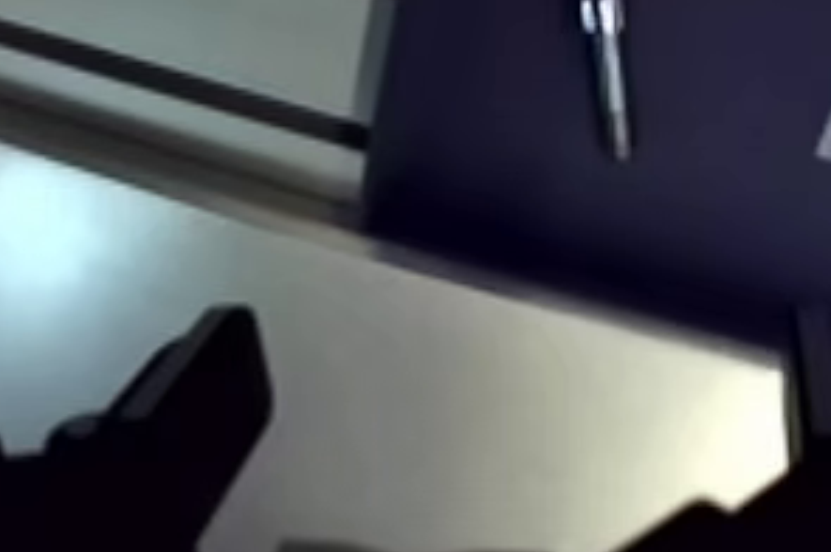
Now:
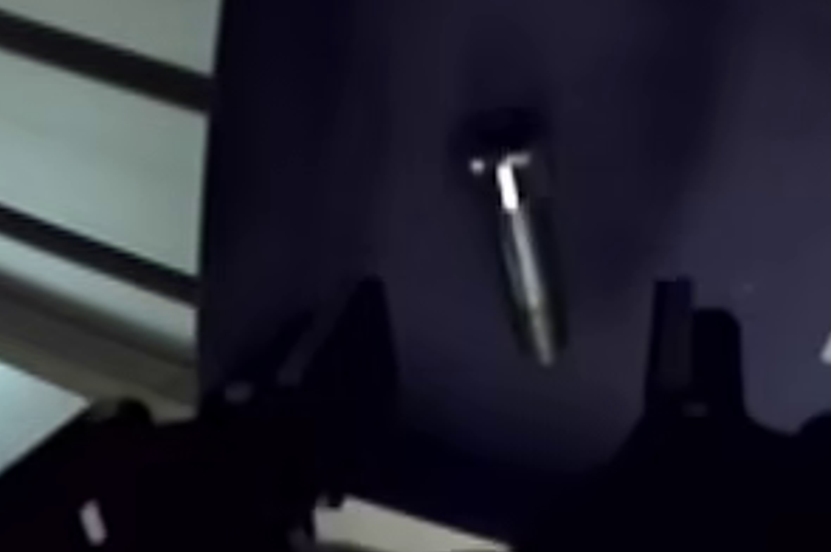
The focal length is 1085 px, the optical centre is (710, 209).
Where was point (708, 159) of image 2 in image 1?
[735, 5]
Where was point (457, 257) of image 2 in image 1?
[557, 85]
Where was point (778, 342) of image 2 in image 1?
[784, 141]
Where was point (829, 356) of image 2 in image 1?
[821, 152]
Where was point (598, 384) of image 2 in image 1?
[655, 182]
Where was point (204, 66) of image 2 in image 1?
out of view
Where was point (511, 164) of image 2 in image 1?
out of view
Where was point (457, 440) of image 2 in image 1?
[547, 237]
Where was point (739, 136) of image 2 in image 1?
out of view
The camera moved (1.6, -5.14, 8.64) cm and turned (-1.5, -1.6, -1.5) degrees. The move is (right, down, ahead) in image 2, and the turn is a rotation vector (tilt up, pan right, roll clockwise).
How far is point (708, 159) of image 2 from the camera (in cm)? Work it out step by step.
In image 1: (735, 5)
Lens distortion: small
Corrected for the turn = (735, 5) rotated by (1.5, 1.6, 1.5) degrees = (771, -24)
Disparity in y = -24 - 159 = -183 px
Pixels from centre = -24 - 209 = -233 px
Depth = (focal length * move down - pixels from centre * move ahead) / disparity = (1085 * (-5.14) - (-233) * 8.64) / (-183) = (-5576.9 - (-2013.12)) / (-183) = -3563.78 / (-183) = 19.5 cm
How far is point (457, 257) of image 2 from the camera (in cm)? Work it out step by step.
In image 1: (557, 85)
Lens distortion: small
Corrected for the turn = (557, 85) rotated by (1.5, 1.6, 1.5) degrees = (591, 53)
Disparity in y = 53 - 257 = -204 px
Pixels from centre = 53 - 209 = -156 px
Depth = (focal length * move down - pixels from centre * move ahead) / disparity = (1085 * (-5.14) - (-156) * 8.64) / (-204) = (-5576.9 - (-1347.84)) / (-204) = -4229.06 / (-204) = 20.7 cm
